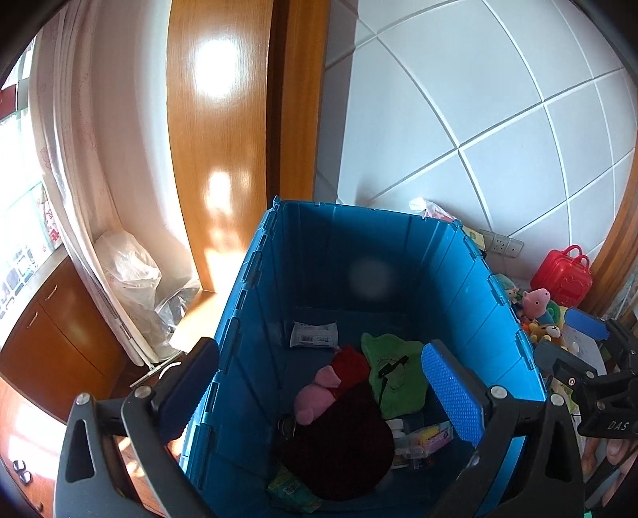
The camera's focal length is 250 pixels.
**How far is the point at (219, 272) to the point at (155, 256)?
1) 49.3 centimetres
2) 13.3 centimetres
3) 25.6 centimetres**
1

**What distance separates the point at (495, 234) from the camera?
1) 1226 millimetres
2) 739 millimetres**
2

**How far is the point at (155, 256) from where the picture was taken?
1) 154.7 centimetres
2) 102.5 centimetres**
2

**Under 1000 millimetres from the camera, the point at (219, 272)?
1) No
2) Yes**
2

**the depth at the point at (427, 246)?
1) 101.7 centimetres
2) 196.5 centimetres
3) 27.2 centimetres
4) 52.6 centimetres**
4

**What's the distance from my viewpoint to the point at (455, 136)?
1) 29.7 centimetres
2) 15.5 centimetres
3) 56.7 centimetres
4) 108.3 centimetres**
3

